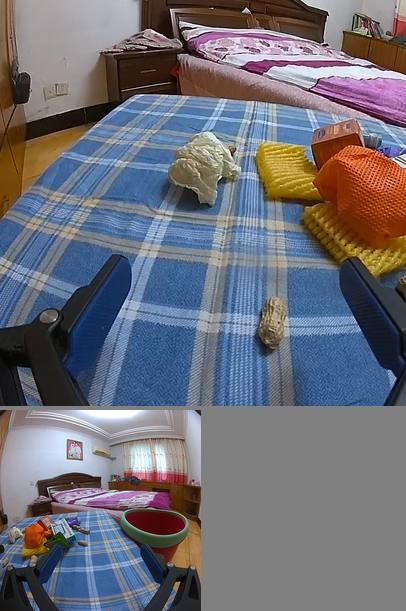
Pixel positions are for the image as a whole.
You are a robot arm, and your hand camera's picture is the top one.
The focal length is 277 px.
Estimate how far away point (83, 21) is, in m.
1.398
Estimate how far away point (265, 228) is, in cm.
20.3
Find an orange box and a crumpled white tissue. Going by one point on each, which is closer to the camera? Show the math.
Orange box: at (335, 141), depth: about 24.2 cm
Crumpled white tissue: at (202, 168), depth: about 21.3 cm
Compare the depths: 21.3 < 24.2
Answer: crumpled white tissue
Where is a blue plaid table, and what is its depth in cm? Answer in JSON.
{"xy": [160, 244], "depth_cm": 17.9}
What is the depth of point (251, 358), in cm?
11.8
